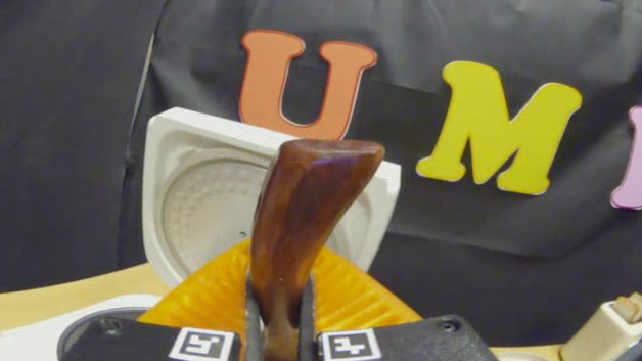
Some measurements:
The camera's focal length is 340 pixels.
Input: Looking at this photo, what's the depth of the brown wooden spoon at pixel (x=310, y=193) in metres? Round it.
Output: 0.09 meters
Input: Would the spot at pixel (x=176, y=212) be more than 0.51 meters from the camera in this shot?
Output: no
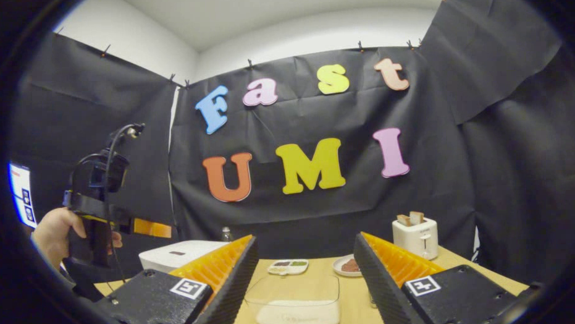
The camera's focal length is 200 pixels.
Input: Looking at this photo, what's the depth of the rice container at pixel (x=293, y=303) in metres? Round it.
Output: 0.40 meters
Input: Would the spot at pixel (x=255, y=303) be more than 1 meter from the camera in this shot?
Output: no
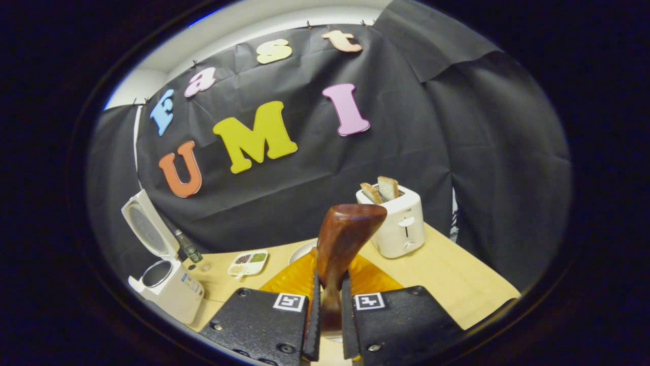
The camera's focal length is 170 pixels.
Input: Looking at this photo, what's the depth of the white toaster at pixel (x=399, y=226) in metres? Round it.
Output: 0.32 meters
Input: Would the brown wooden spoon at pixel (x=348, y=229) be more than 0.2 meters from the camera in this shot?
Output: no
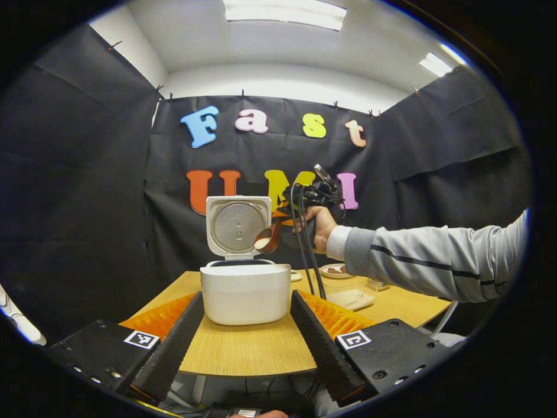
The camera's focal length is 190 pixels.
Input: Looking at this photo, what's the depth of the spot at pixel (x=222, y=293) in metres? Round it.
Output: 0.36 meters
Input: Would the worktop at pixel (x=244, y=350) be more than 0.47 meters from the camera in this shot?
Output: no
